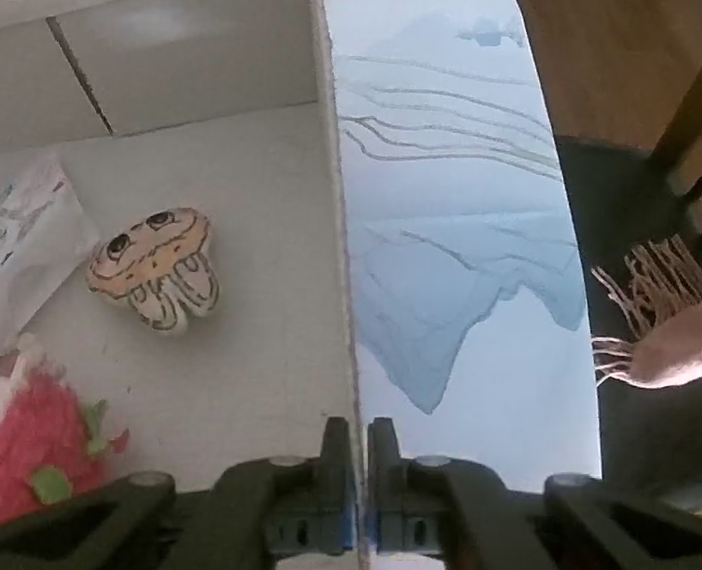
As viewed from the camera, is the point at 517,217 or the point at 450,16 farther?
the point at 450,16

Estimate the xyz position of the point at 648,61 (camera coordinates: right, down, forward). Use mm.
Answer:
(655, -494, 1241)

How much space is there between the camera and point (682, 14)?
4.289 ft

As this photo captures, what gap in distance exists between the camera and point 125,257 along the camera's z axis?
0.221 meters

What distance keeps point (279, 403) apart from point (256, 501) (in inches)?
5.68

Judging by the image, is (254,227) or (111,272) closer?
(111,272)

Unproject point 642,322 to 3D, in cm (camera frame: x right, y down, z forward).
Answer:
(26.8, 3.5, 54.5)

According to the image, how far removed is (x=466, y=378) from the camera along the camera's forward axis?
0.233 m

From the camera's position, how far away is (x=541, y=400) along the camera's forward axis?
0.749 ft

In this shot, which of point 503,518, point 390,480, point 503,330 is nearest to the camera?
point 503,518

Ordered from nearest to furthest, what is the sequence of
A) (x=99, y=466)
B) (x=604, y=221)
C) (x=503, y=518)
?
(x=503, y=518), (x=99, y=466), (x=604, y=221)

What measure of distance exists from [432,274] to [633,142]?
1077mm

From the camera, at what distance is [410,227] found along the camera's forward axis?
0.257 metres

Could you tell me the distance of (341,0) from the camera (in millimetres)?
311

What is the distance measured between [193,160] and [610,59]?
4.067 ft

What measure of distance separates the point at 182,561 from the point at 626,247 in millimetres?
594

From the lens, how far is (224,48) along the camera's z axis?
0.761 feet

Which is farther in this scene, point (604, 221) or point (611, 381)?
point (604, 221)

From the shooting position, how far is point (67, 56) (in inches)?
8.72

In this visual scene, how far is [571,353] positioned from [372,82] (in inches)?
5.95

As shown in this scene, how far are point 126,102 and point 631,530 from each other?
0.248m

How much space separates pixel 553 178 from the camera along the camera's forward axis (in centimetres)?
26.5

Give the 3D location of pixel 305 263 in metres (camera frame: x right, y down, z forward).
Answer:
(-0.017, -0.008, 0.245)
